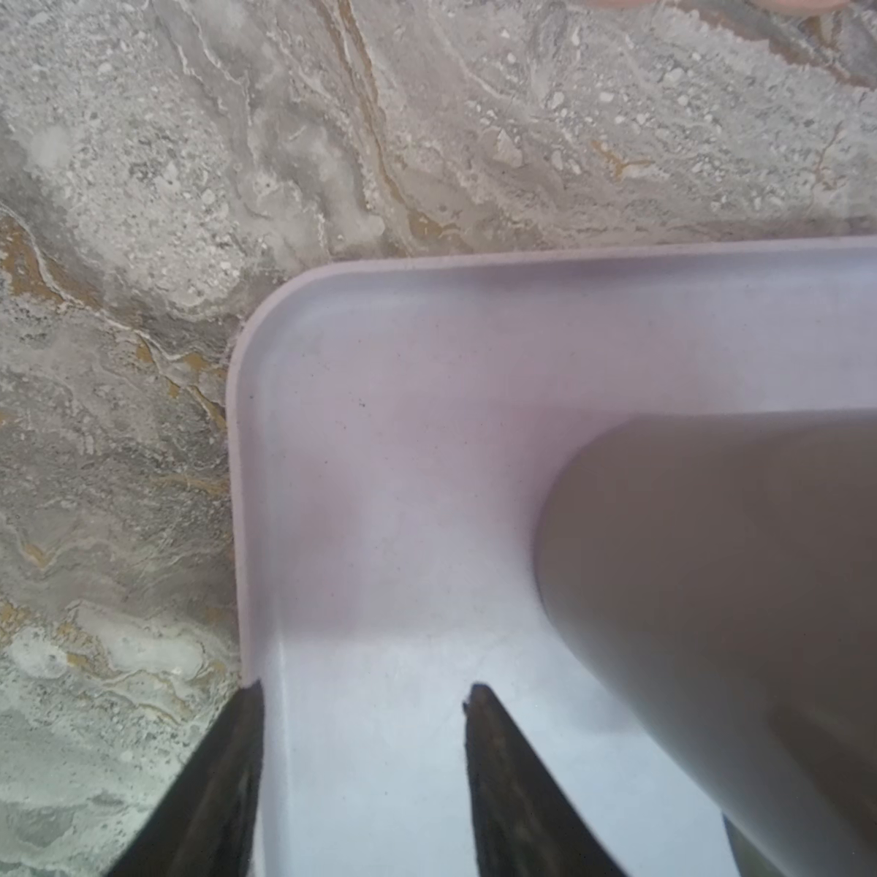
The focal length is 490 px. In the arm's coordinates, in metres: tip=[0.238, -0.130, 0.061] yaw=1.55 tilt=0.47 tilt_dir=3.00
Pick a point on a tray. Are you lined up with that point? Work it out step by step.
Tray: pixel (426, 381)
Going straight down, the gripper lands at: (349, 614)
Gap right in the picture ≈ 0.023 m
Gap up in the picture ≈ 0.064 m
Picture right, in the arm's axes = (cos(yaw), sin(yaw)) = (cos(1.55), sin(1.55)) = (0.021, 1.000)
Picture up, in the arm's axes = (-sin(yaw), cos(yaw)) = (-1.000, 0.021)
Move = gap right * picture right + gap up * picture up = 0.023 * (0.021, 1.000) + 0.064 * (-1.000, 0.021) = (-0.064, 0.024) m
Target = tip + move = (0.238, -0.130) + (-0.064, 0.024) = (0.174, -0.106) m
Length of the move = sqrt((-0.064)^2 + 0.024^2) = 0.068 m
Lined up (within 0.02 m)? 0.068 >= 0.02, so no
